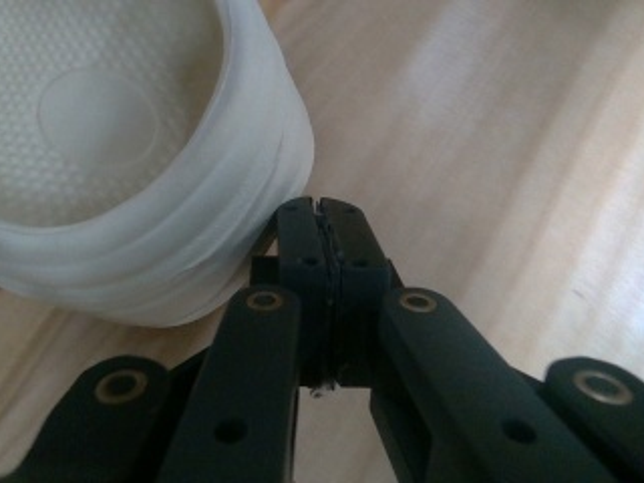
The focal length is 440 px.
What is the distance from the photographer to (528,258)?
0.405 ft

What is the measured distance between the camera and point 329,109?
14.1 cm

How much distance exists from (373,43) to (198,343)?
11.0cm

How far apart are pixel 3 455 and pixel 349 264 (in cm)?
12.3

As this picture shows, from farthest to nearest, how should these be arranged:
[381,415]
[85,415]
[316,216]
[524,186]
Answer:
[524,186] > [316,216] > [381,415] > [85,415]

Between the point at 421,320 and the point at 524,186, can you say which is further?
the point at 524,186

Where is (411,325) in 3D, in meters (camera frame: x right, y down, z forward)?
(0.014, 0.013, 0.070)

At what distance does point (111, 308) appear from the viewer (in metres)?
0.108

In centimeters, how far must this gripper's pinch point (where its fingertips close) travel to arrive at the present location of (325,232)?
1.1

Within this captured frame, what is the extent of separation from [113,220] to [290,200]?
1.77 inches

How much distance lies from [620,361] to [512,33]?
0.330 ft

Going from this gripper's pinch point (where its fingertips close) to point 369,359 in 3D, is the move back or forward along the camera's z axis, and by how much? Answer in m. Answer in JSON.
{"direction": "back", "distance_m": 0.023}

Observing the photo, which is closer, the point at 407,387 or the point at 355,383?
the point at 407,387

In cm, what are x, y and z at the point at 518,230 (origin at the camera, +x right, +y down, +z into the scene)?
(5.4, -0.3, 12.6)

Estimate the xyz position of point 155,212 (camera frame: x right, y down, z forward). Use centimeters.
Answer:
(-3.2, -0.6, 8.3)

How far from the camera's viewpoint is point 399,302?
7.7 centimetres

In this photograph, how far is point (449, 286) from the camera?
0.123 meters

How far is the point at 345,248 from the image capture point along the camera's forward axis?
0.291 feet

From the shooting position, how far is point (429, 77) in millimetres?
141

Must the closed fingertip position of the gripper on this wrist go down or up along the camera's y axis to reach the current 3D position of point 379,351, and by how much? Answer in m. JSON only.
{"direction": "down", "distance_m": 0.025}

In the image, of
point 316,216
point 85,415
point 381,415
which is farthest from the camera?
point 316,216

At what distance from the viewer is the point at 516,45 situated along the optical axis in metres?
0.141

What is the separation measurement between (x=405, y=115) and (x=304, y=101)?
3.3 cm

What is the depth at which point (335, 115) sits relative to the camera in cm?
14.1

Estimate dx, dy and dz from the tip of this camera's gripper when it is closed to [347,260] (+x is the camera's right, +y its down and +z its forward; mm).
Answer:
(8, 8, -24)

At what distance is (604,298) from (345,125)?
0.283 ft

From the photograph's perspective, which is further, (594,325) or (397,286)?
(594,325)
